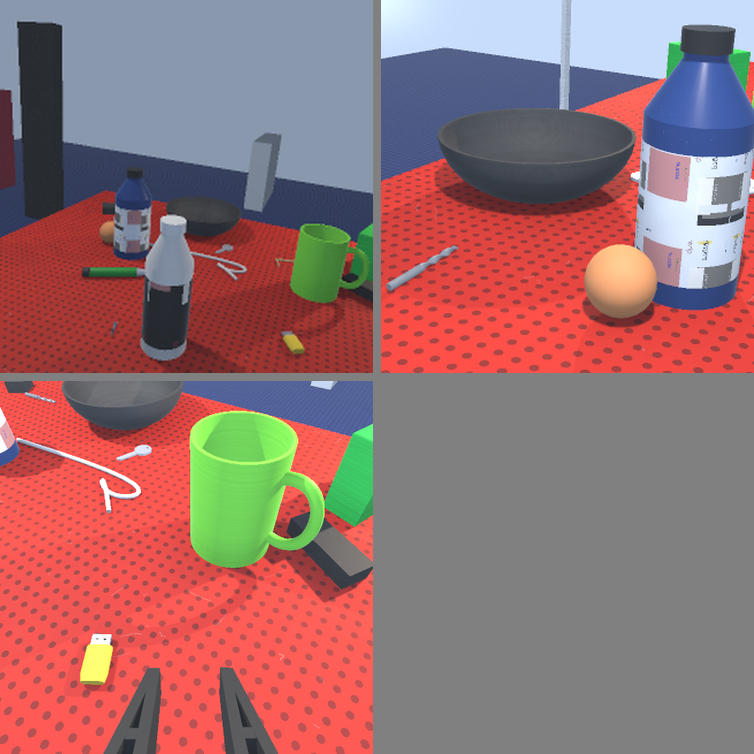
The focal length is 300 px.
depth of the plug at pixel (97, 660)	216 millimetres
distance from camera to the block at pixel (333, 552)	262 millimetres
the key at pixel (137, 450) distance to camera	400 millimetres
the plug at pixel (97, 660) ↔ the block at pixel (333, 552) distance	210 millimetres
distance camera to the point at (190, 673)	217 millimetres
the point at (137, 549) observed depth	293 millimetres
